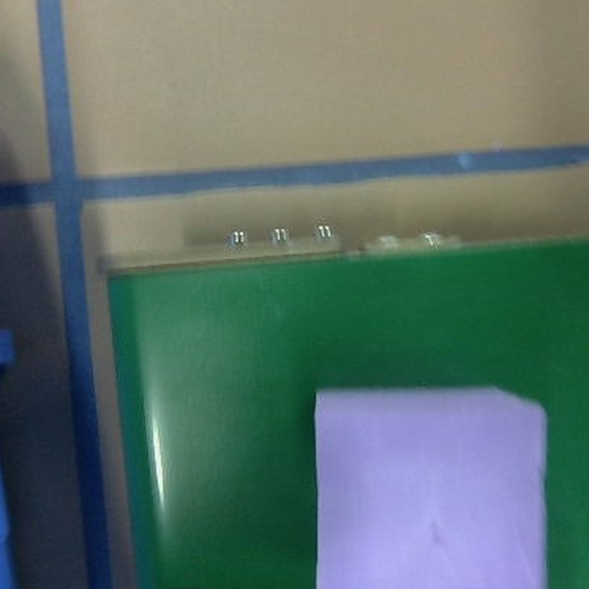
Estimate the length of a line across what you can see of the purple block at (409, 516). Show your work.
Actual span ≈ 7.2 cm
Endpoints: (318, 517), (546, 515)
Apparent span = √((546 − 318)² + (517 − 515)²) = 228 px
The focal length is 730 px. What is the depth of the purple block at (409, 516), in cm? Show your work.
Depth = focal length × actual span ÷ apparent span = 730 × 7.2 ÷ 228 = 23.1 cm
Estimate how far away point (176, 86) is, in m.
0.304
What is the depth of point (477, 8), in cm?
30.8
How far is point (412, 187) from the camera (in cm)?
31.1
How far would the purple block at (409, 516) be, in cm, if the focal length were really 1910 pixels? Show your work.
Depth = focal length × actual span ÷ apparent span = 1910 × 7.2 ÷ 228 = 60.3 cm
